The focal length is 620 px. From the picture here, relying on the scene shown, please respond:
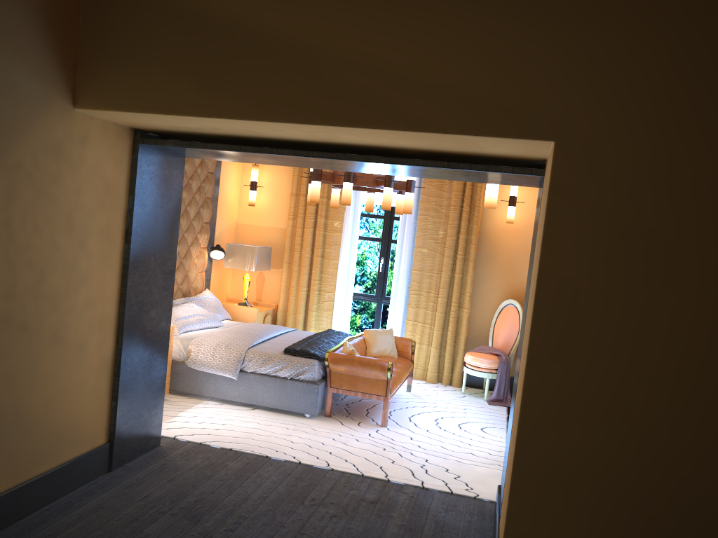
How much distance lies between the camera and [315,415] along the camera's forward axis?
18.3ft

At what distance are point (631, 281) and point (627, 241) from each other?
179mm

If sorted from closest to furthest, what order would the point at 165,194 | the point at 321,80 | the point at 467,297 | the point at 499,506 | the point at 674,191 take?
the point at 674,191, the point at 321,80, the point at 499,506, the point at 165,194, the point at 467,297

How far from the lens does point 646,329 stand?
2723 mm

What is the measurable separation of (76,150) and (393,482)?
9.65ft

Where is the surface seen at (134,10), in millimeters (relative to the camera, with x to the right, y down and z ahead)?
(-1166, -1409, 3227)

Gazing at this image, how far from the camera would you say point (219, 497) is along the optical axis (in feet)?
12.5

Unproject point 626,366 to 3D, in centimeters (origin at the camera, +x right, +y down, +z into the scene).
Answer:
(118, 37, 275)

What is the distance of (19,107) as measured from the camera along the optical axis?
9.75ft

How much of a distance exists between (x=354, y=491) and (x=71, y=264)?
227 cm

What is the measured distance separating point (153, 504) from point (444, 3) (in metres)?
3.13

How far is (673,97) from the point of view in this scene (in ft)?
8.71

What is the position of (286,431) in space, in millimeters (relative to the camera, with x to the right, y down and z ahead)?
(-605, 1245, 5185)

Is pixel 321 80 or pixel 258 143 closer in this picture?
pixel 321 80

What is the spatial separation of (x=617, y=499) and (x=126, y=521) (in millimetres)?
2529

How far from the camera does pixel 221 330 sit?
6377 mm

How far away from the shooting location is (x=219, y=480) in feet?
13.4

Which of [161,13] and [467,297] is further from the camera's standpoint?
[467,297]

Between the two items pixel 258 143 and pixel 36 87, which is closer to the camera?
pixel 36 87

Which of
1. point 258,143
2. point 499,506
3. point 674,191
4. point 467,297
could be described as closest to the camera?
point 674,191

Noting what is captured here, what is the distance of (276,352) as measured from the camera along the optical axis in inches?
228

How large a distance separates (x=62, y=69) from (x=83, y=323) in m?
1.40

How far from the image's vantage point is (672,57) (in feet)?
8.69
